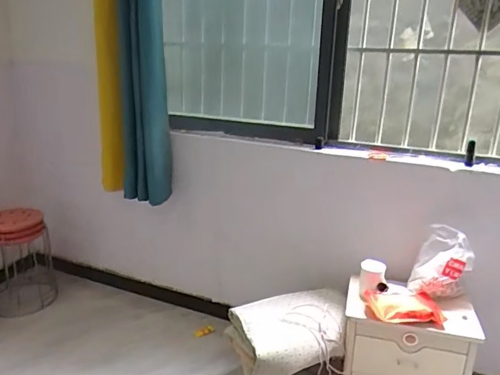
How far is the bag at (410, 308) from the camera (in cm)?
163.1
